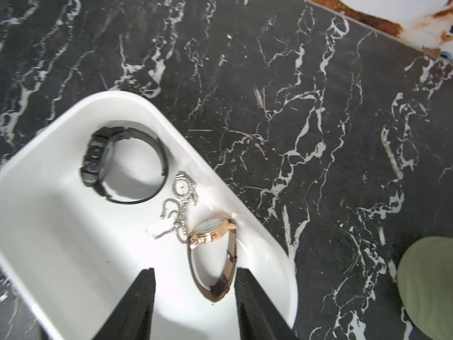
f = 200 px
[request] If a divider were set up midway between the black watch at pixel [94, 170] and the rose-gold watch at pixel [213, 228], which compartment would the black watch at pixel [94, 170] end up in, from the camera's view: left or right? Answer in JSON.
[reply] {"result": "left"}
[request] Does the black watch at pixel [94, 170] appear somewhere other than left of the photo's centre? Answer in JSON.
[reply] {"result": "no"}
